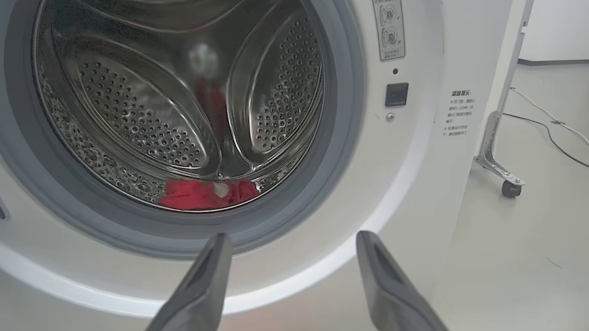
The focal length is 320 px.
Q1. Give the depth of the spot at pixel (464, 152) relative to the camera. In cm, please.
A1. 33.8 centimetres

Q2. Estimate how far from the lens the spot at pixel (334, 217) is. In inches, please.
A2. 14.1 inches

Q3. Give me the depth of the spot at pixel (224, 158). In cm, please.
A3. 67.3 centimetres

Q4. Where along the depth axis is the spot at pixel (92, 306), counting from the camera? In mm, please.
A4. 320 millimetres

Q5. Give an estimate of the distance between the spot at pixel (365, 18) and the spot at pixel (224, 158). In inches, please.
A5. 17.9 inches

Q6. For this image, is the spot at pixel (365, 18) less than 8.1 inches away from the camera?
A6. no

